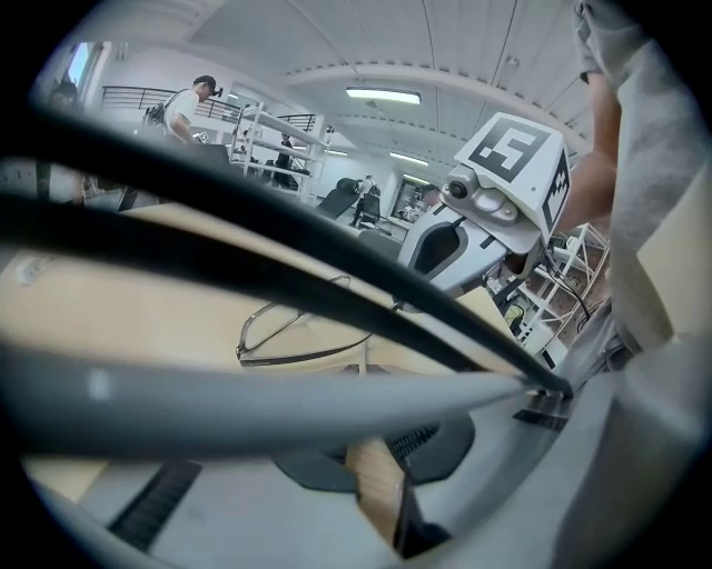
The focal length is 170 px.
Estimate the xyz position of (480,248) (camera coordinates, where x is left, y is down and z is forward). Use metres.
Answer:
(-0.094, -0.027, 0.112)

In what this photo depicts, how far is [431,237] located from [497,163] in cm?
8.5

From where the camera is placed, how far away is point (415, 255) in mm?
155

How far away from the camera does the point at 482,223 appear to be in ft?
0.371

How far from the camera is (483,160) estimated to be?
94mm

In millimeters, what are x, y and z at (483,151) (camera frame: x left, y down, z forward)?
(-97, -103, 92)

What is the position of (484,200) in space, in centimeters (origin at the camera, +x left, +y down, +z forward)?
(-9.9, -6.5, 10.6)

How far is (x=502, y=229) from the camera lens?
3.99 inches

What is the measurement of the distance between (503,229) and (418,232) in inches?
2.97

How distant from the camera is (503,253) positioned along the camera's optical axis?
0.327 feet

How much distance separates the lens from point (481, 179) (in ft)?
0.331

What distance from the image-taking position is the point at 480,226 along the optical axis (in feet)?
0.375

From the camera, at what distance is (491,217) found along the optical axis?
10.5 cm

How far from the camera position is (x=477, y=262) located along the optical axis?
11.1 cm
